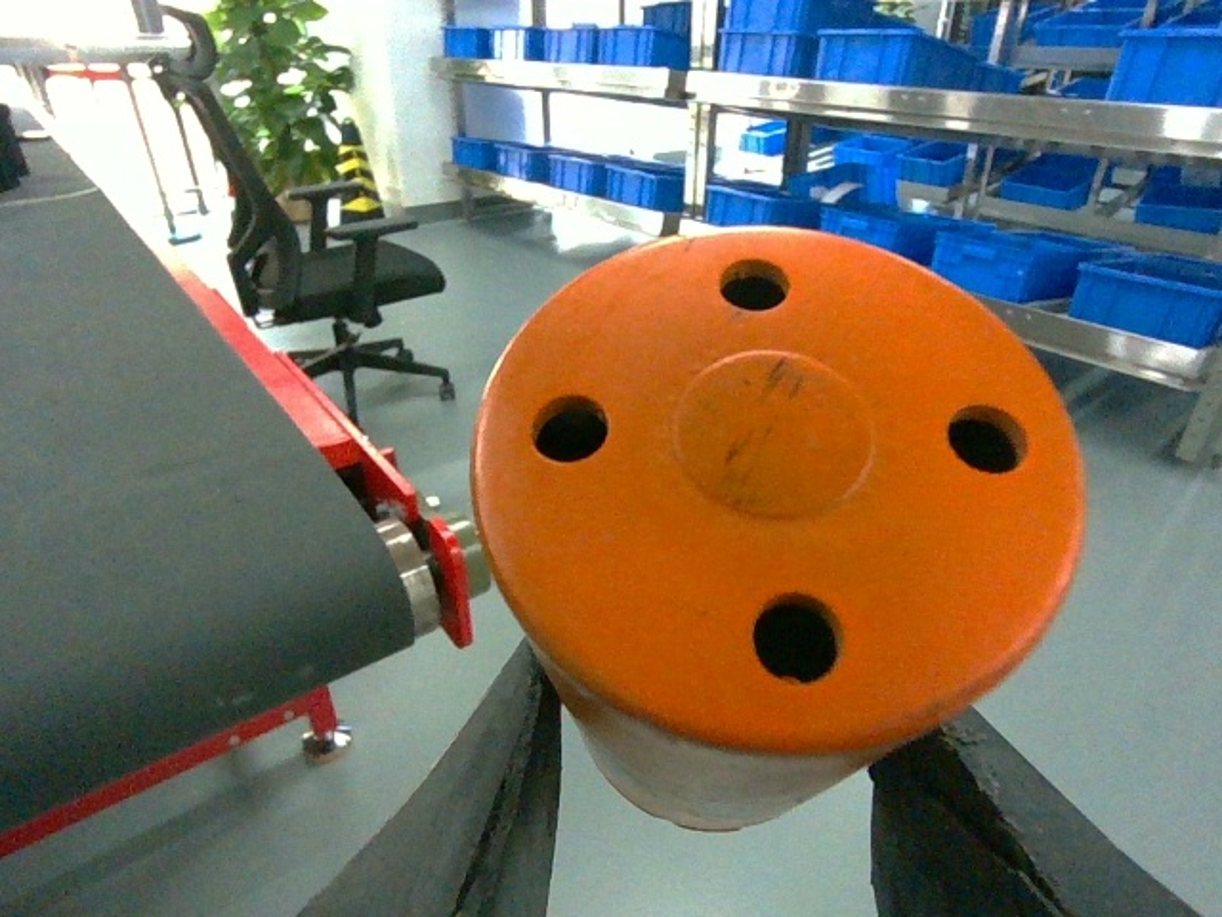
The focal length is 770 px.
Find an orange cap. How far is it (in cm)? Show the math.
Pixel: (774, 499)
Edge pixels: (778, 230), (778, 753)
Span in pixels = 753 - 230 = 523 px
Physical span ≈ 4.5 cm
Distance from the camera = focal length × physical span / span in pixels = 770 × 4.5 / 523 = 6.6 cm
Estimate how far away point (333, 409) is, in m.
0.646
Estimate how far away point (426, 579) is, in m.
0.496
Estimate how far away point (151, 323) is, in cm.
82.1
